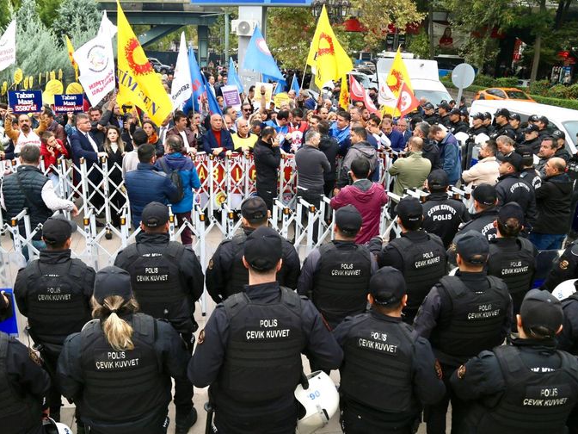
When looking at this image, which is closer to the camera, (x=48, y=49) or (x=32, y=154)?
(x=32, y=154)

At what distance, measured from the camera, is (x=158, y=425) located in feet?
12.3

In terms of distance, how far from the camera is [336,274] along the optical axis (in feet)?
16.1

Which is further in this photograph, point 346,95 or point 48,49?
point 48,49

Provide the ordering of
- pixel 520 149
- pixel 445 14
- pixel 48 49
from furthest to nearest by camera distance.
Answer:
1. pixel 445 14
2. pixel 48 49
3. pixel 520 149

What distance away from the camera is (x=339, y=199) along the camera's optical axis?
659 centimetres

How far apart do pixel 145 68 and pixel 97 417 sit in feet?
22.8

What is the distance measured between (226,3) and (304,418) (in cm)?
2103

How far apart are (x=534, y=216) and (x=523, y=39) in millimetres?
39217

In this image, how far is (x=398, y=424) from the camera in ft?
12.8

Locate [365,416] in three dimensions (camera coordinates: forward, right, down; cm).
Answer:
(393, 56, 147)

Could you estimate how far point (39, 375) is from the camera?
11.0 feet

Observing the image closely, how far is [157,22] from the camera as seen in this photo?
47.3 m

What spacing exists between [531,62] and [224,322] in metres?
45.1

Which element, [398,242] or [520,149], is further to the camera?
[520,149]

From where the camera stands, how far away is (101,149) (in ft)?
32.2

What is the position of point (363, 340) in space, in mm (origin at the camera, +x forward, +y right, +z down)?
(3699, 512, 855)

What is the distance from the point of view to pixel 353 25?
111 ft

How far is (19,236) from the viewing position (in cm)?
629

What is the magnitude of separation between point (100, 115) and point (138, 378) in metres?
8.52

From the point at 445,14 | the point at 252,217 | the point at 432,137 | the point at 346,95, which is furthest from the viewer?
the point at 445,14

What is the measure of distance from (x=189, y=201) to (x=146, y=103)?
2450 millimetres

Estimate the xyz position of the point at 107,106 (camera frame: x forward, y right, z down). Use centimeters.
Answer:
(1092, -383, -232)
